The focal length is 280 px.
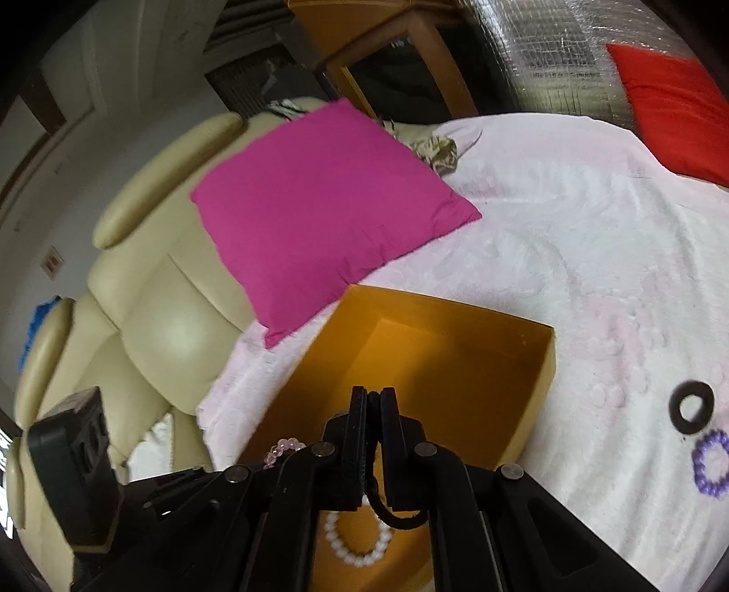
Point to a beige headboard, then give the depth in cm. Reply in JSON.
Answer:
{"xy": [151, 310], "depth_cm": 43.1}

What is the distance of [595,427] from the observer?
14.0cm

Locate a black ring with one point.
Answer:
(693, 401)

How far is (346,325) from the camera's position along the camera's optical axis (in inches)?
11.21

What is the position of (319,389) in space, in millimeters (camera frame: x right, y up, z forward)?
(-50, -71, 279)

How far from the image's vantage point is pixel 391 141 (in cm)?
40.3

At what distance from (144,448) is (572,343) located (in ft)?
2.574

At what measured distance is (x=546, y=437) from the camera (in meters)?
0.159

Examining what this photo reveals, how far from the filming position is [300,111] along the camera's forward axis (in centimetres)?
64.4

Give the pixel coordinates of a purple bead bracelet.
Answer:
[711, 462]

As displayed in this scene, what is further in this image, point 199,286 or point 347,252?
point 199,286

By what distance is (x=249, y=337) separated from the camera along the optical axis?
45.2 cm

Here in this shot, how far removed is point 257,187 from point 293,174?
0.201ft

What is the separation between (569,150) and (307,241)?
454mm

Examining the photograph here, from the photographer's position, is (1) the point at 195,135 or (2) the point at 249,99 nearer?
(1) the point at 195,135

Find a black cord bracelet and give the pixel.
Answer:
(398, 522)

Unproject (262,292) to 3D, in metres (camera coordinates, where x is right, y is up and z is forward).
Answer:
(-0.152, 0.040, 0.383)

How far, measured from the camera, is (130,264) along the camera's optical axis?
1.533 ft

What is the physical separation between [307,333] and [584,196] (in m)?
0.464

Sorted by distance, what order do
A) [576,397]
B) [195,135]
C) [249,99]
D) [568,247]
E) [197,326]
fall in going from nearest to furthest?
1. [576,397]
2. [568,247]
3. [197,326]
4. [195,135]
5. [249,99]

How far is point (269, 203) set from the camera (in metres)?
0.375
